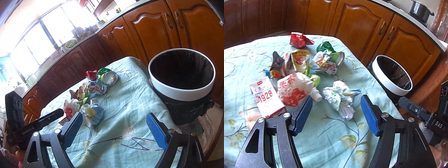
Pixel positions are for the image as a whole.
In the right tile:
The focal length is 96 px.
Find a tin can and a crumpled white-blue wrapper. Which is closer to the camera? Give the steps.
Tin can: at (340, 58), depth ≈ 27.4 cm
Crumpled white-blue wrapper: at (340, 95), depth ≈ 17.0 cm
Compare the depths: 17.0 < 27.4
Answer: crumpled white-blue wrapper
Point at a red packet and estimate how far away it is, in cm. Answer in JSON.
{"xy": [298, 41], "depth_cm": 27.2}
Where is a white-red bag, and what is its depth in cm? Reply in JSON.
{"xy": [294, 89], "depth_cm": 13.8}
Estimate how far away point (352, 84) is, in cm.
25.4
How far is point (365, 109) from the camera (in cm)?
9.7
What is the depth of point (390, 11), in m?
0.465
